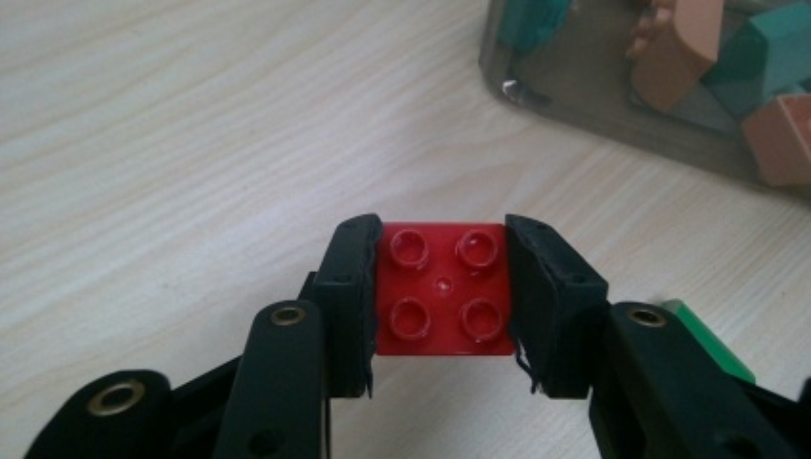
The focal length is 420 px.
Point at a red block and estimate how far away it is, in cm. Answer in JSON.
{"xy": [442, 274], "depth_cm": 10.4}
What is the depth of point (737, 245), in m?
0.173
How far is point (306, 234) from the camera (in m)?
0.163
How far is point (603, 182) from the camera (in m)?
0.181
